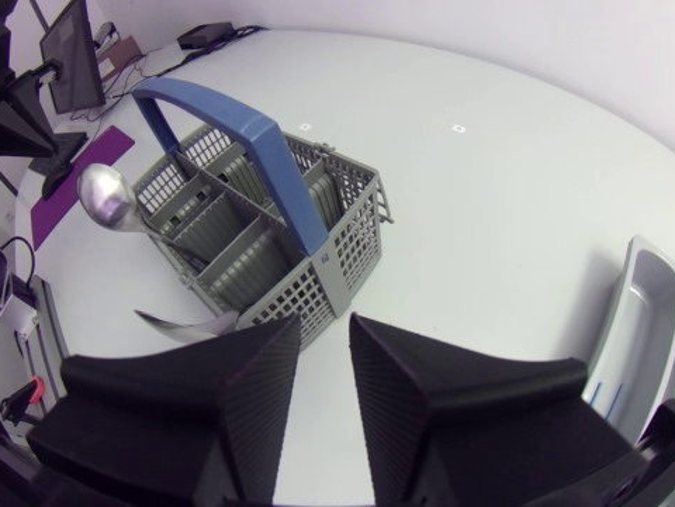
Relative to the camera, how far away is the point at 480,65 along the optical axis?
0.510 m

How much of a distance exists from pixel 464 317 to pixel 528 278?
83 millimetres

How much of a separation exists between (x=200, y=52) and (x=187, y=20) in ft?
1.613

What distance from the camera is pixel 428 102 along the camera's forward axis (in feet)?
1.508

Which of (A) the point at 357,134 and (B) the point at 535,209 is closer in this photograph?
(B) the point at 535,209

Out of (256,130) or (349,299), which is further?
(349,299)

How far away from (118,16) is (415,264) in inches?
96.25

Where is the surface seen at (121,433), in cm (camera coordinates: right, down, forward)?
(-3.0, 2.6, 3.2)

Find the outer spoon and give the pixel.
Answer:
[194,330]

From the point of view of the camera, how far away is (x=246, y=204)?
0.252 metres

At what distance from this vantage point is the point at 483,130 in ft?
1.334

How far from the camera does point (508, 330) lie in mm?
262

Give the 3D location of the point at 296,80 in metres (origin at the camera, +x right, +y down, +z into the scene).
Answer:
(-0.082, -0.343, 0.569)

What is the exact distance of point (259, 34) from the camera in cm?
81.6

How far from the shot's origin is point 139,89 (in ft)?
0.626

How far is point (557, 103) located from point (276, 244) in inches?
21.01

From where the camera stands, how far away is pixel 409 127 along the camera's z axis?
432 millimetres

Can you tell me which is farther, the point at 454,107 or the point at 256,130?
the point at 454,107
